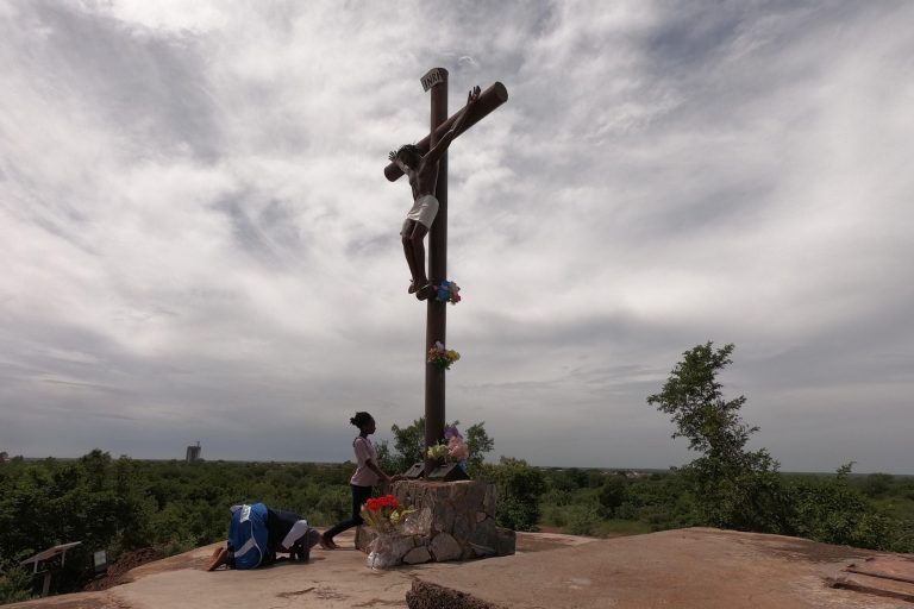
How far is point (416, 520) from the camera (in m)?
4.969
